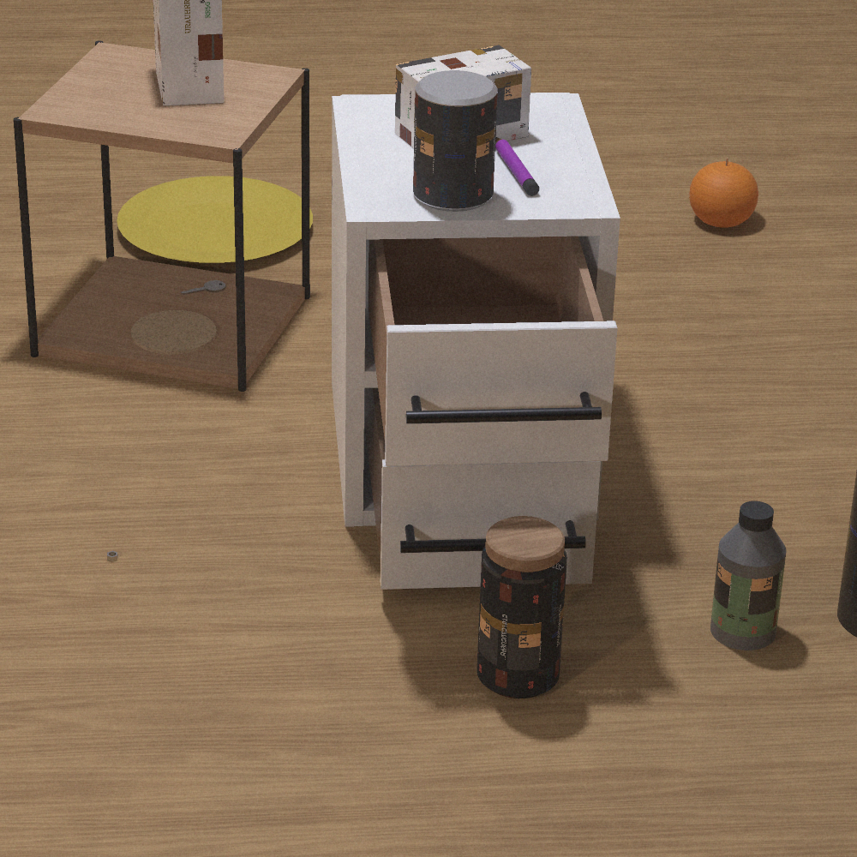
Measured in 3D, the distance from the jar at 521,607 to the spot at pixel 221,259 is 0.9 metres.
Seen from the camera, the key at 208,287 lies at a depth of 2.7 metres.
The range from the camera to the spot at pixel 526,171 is 2.2 metres.
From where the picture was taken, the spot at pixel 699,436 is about 2.5 metres away.
